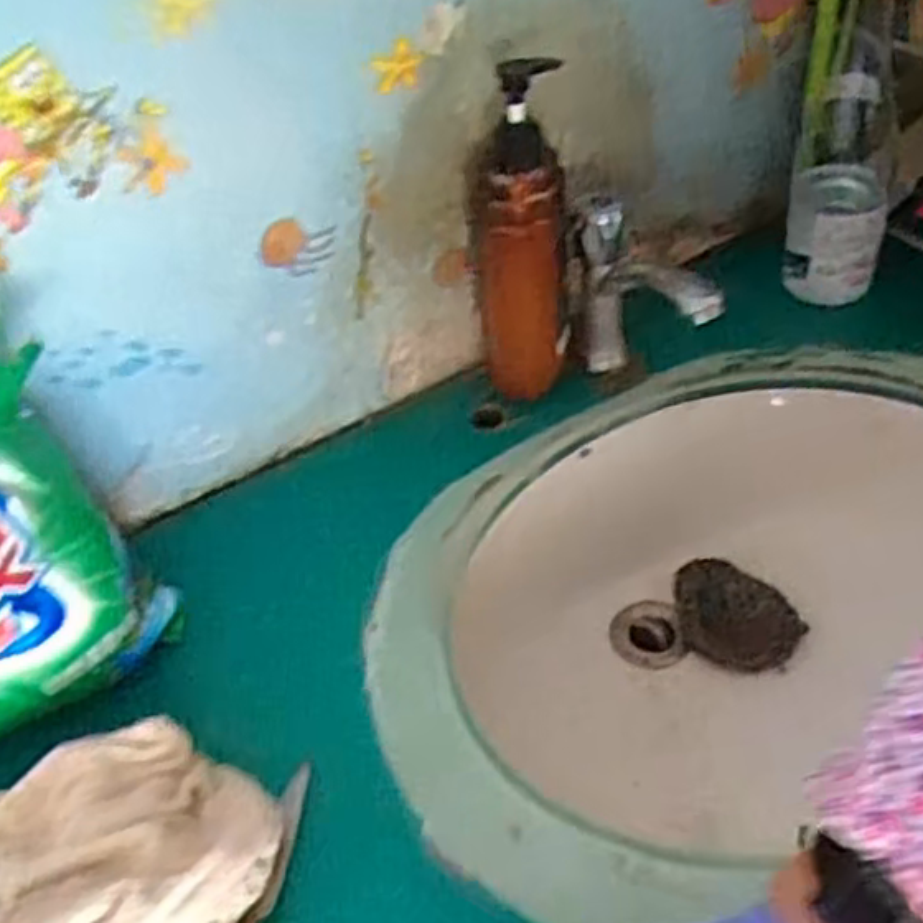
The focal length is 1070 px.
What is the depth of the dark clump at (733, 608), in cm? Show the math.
Opposite edges: (674, 574), (800, 645)
Actual span ≈ 10.3 cm
Span in the image = √((800 - 674)² + (645 - 574)²) = 145 px
Distance = focal length × actual span / span in the image = 1070 × 10.3 / 145 = 76.0 cm
